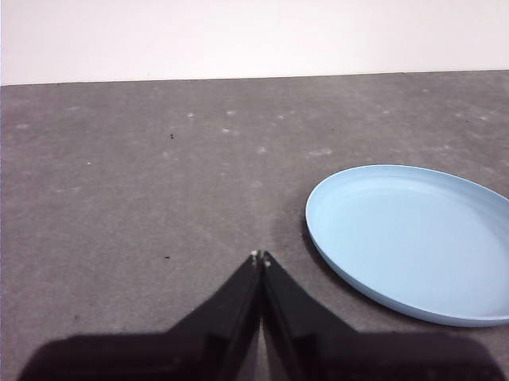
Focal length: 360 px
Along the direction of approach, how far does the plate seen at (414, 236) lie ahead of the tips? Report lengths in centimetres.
17.1 cm more.
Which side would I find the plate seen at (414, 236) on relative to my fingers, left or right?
From what I can see, right.
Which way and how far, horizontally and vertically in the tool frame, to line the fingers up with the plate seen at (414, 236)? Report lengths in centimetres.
Shift 13.6 cm to the right and 7.8 cm down.
